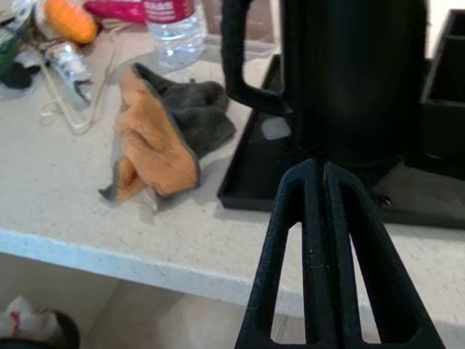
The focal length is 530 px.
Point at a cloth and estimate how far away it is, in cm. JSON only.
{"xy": [174, 127], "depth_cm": 51.8}
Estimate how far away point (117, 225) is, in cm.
49.2
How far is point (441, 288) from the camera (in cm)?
41.0
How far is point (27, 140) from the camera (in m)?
0.594
